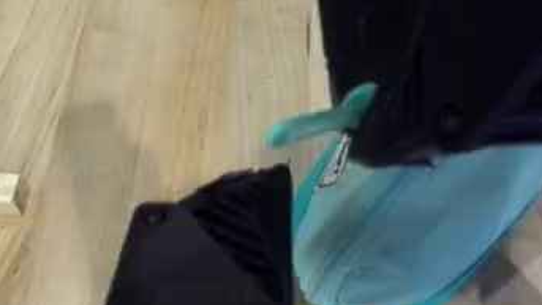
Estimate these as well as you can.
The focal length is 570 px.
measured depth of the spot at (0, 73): 336 mm
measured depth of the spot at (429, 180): 190 mm
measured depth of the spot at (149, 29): 351 mm
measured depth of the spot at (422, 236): 202 mm
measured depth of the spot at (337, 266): 212 mm
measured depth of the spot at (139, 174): 299 mm
